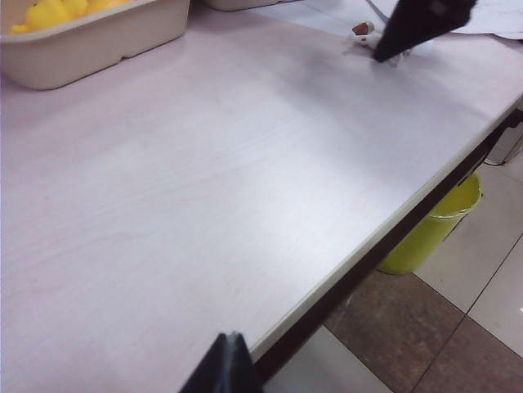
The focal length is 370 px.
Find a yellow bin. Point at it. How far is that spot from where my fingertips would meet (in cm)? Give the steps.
Where the fingertips would meet: at (232, 346), depth ~ 9.5 cm
Yellow bin: at (420, 243), depth ~ 89.3 cm
Forward = object depth - fingertip depth = 89.3 - 9.5 = 79.8 cm
Right of the fingertips ~ 37.4 cm
Down from the fingertips ~ 7.3 cm
Total distance = sqrt(forward**2 + right**2 + down**2) = sqrt(79.8**2 + 37.4**2 + 7.3**2) = 88.4 cm
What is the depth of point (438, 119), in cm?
27.9
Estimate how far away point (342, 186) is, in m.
0.230
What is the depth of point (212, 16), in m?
0.360
